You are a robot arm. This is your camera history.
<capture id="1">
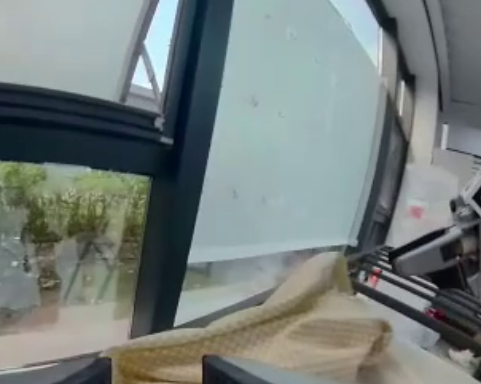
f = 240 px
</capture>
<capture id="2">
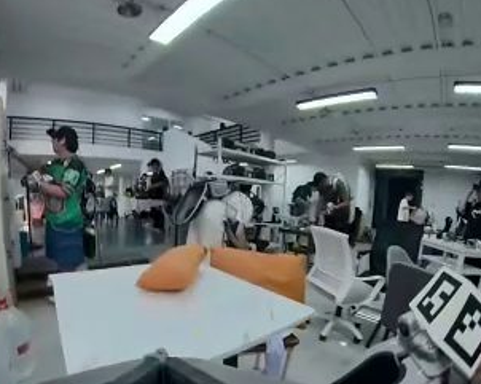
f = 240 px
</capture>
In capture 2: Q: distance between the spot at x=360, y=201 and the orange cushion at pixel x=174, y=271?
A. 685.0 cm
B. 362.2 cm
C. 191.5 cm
A. 685.0 cm
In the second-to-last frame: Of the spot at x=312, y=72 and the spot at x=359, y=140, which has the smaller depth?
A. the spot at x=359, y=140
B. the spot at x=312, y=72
B. the spot at x=312, y=72
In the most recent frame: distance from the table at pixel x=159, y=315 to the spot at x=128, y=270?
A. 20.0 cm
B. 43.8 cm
B. 43.8 cm
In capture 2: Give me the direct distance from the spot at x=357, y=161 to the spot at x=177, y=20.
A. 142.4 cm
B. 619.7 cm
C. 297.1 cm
B. 619.7 cm
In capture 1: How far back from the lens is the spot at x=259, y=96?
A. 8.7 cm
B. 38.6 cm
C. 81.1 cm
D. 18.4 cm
C. 81.1 cm
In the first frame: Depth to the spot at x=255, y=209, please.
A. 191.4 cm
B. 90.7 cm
B. 90.7 cm
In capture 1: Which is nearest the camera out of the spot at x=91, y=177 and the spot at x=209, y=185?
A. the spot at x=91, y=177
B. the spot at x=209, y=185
A. the spot at x=91, y=177
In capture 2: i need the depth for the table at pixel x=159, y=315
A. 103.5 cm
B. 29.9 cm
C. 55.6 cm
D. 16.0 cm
C. 55.6 cm
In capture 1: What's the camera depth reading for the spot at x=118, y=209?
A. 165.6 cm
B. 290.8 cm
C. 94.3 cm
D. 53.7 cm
D. 53.7 cm
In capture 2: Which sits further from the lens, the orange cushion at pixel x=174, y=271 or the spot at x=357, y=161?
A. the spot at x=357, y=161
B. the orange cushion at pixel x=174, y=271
A. the spot at x=357, y=161
